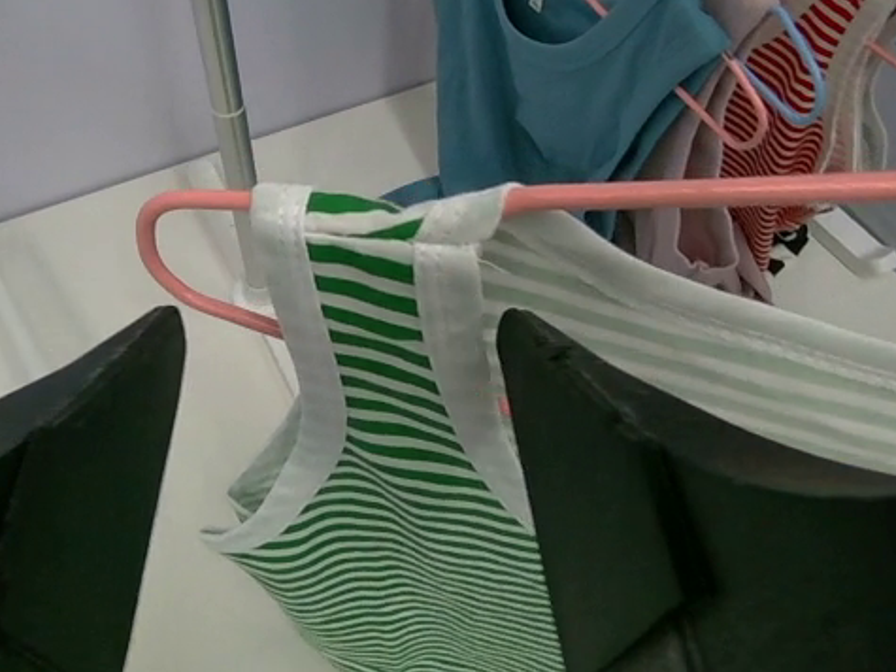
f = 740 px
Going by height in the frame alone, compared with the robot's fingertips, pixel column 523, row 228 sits higher.
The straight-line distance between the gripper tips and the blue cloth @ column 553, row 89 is 17 inches.
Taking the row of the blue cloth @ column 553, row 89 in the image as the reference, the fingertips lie below it.
